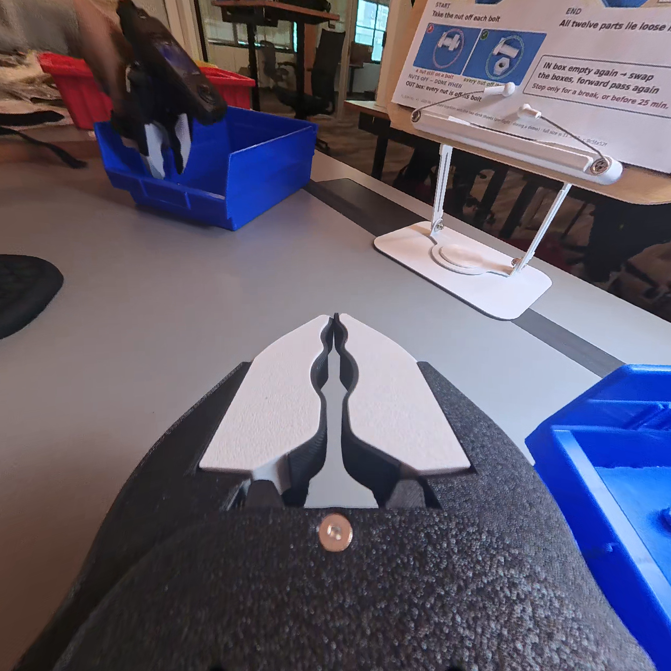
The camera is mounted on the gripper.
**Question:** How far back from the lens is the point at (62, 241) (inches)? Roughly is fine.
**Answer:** 14

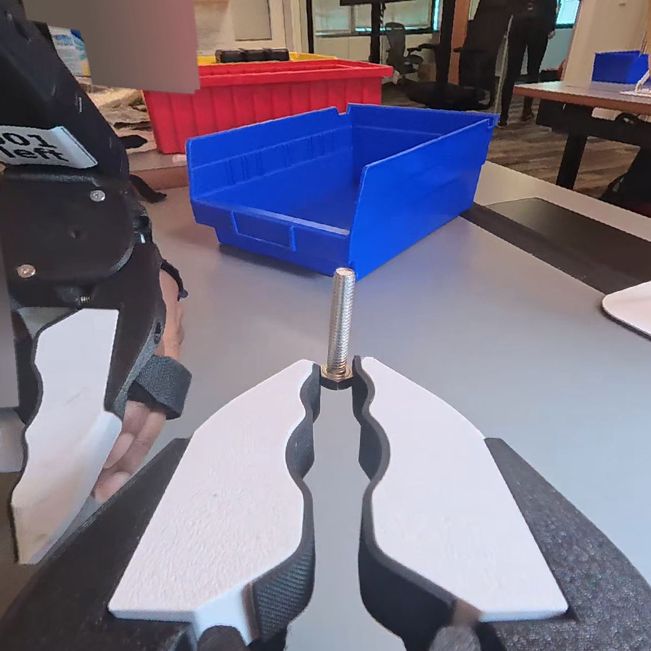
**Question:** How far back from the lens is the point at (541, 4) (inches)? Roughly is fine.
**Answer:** 177

